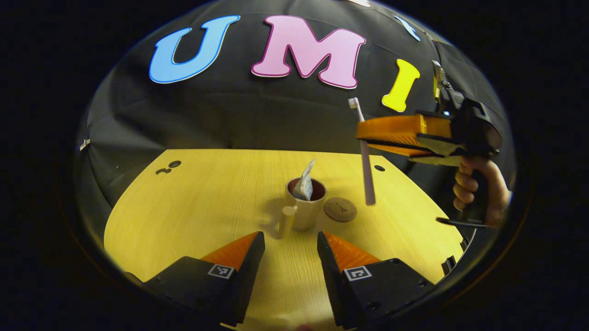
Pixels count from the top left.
1. depth from camera for the round coaster near (339, 209)
Answer in a sentence.
The distance between the camera and the round coaster near (339, 209) comes out to 34.9 centimeters.
2. Is the wooden table near (207, 202) at less than 50 centimeters from the camera? (yes/no)
Yes.
3. Is pixel (269, 185) in front of the cup near (304, 204), as seen from the camera? (yes/no)
No.
4. Depth of the toothpaste near (304, 182) from the viewer? Answer in a sentence.
Relative to the camera, the toothpaste near (304, 182) sits at a depth of 23.2 centimeters.
